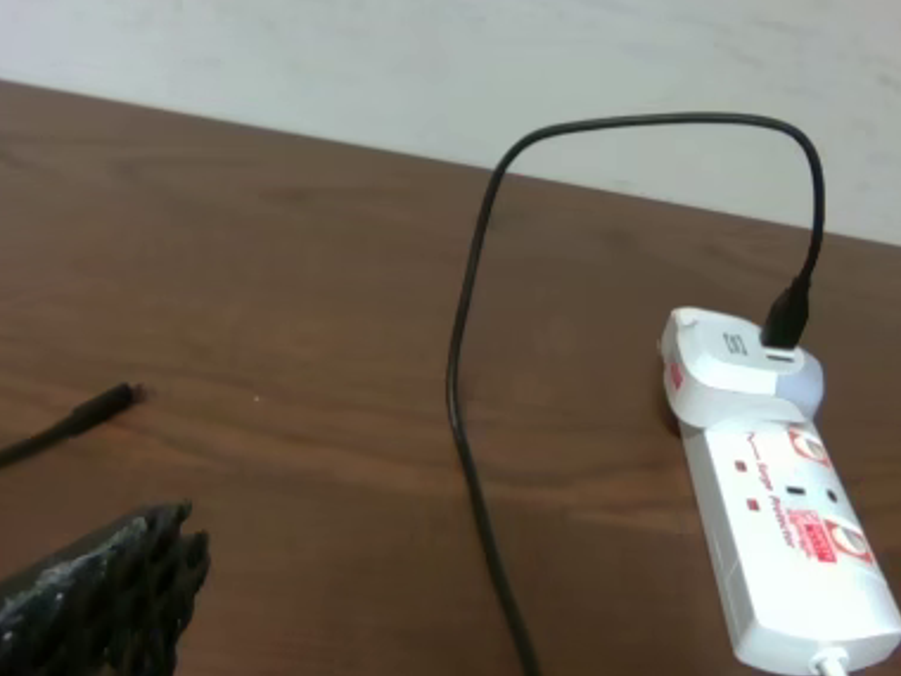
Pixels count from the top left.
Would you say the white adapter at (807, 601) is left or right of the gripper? Right
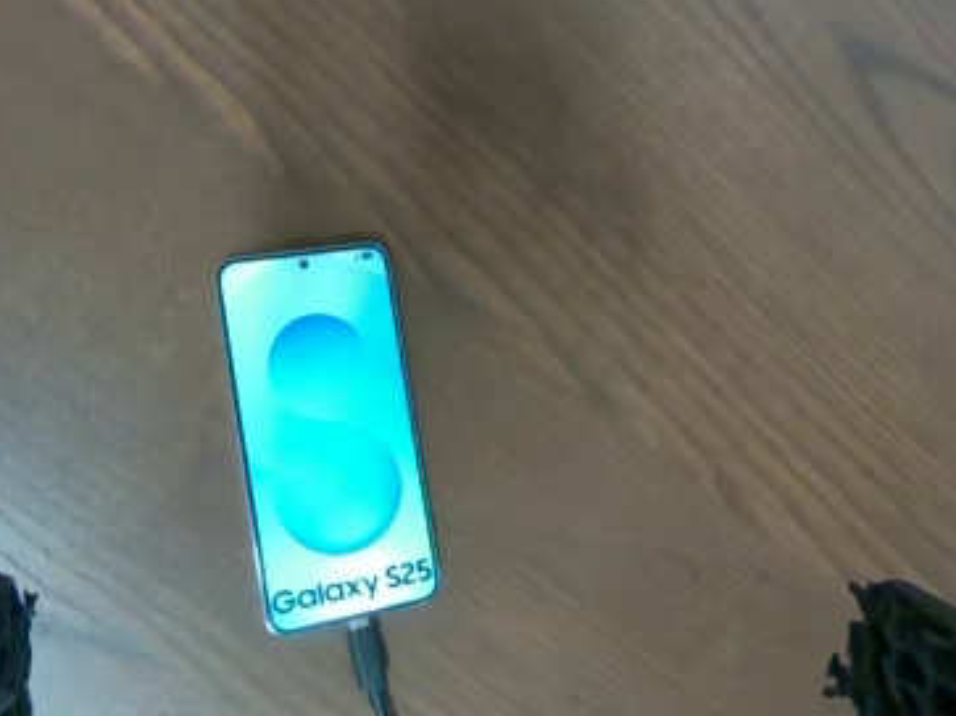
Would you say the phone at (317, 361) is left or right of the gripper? Left
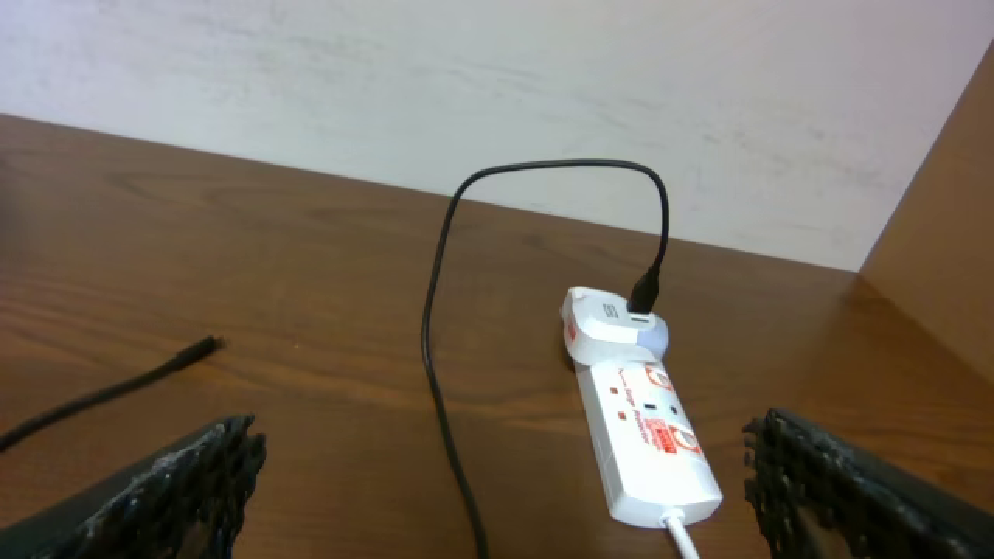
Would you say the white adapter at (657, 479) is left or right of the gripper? Right
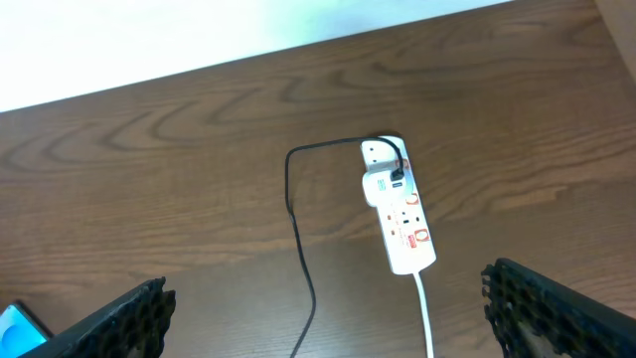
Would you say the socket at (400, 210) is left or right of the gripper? Right
